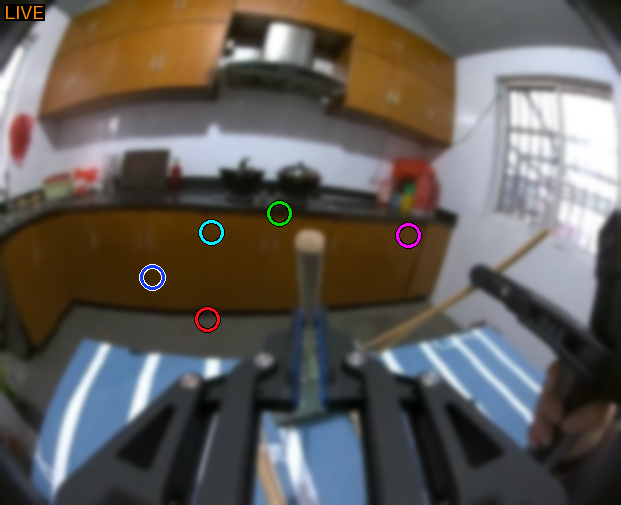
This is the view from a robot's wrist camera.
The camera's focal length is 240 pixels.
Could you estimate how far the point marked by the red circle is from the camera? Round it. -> About 1.4 metres.
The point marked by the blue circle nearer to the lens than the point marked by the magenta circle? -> Yes.
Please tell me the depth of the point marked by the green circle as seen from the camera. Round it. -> About 1.3 metres.
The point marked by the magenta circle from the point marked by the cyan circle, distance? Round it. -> About 1.3 metres.
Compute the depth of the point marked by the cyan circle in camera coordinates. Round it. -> About 1.3 metres.
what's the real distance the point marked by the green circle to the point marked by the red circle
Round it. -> About 0.8 metres.
